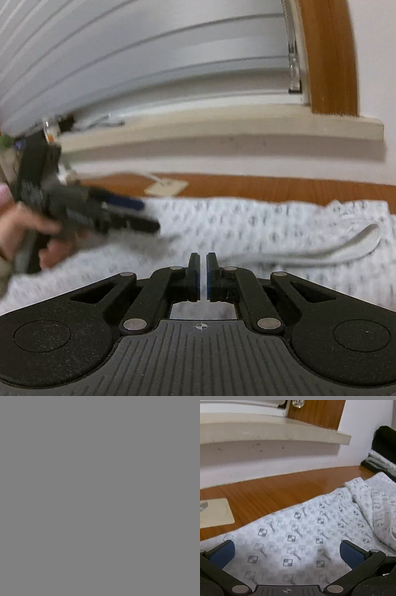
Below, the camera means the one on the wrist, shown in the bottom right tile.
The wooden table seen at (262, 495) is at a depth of 25.5 centimeters.
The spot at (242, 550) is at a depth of 14.9 centimeters.
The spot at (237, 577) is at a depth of 12.3 centimeters.
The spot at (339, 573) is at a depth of 15.5 centimeters.
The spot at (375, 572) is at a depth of 7.7 centimeters.
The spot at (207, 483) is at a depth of 22.8 centimeters.
